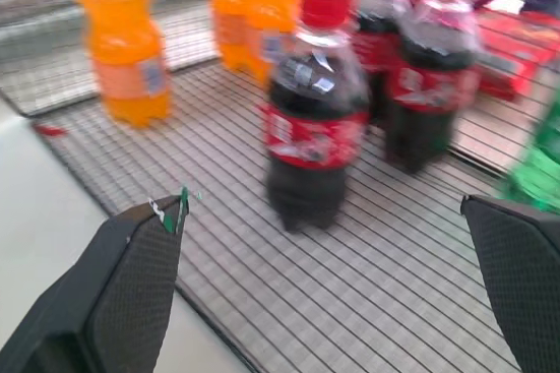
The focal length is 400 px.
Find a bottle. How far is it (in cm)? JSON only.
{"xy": [317, 107], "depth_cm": 22.7}
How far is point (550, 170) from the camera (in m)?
0.252
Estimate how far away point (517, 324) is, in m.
0.078
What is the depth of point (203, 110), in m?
0.420
